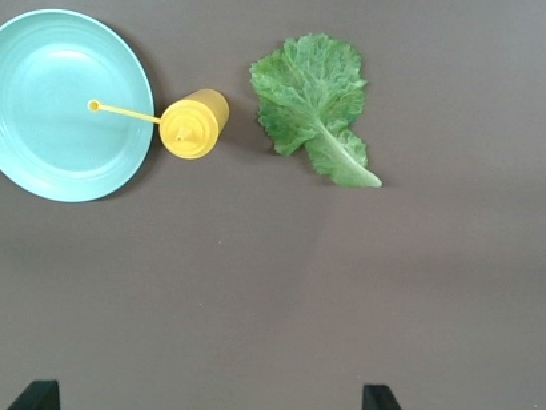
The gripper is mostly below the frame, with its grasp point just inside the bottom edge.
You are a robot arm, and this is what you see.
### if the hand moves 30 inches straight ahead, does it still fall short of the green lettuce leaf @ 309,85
no

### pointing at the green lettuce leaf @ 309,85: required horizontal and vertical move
2.9 inches to the right and 5.5 inches up

